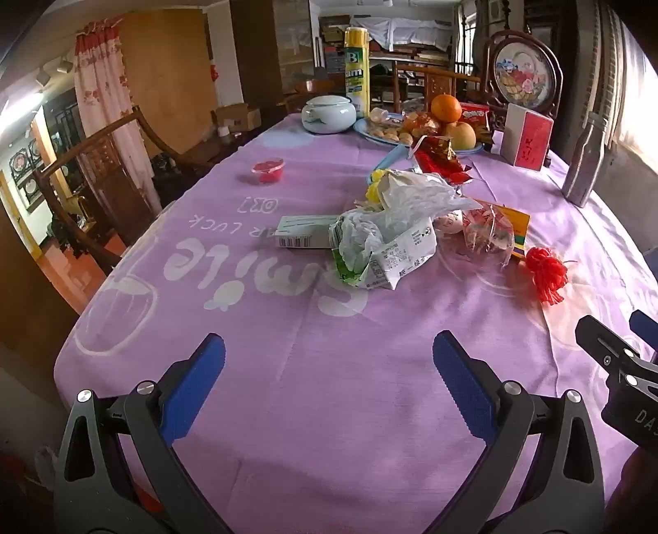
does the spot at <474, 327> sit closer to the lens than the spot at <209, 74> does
Yep.
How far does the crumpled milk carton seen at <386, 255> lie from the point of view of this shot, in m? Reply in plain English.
0.17 m, roughly.
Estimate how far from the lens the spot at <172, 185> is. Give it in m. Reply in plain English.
That's 1.49 m.
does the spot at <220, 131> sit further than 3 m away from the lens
Nope.
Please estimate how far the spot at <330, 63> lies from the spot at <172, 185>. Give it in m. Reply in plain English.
About 4.27 m apart.
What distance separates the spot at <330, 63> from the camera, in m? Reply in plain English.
Estimated at 3.85 m.
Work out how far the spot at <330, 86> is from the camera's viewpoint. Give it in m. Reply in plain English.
Estimated at 1.86 m.
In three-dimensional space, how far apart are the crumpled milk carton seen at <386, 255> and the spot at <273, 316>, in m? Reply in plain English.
Around 0.11 m, point to point.
